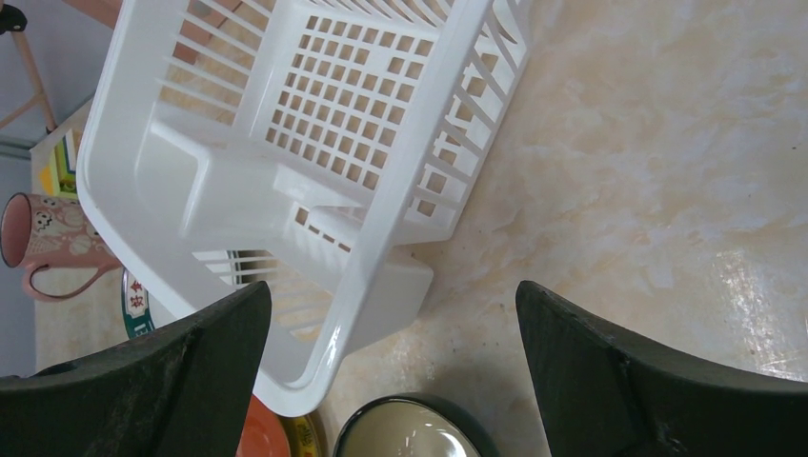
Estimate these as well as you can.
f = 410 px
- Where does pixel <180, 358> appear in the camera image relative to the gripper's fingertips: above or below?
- Below
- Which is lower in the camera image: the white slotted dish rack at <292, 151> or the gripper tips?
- The gripper tips
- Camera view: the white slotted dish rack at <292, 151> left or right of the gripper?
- Left
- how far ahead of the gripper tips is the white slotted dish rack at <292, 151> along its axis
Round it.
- Approx. 10 inches
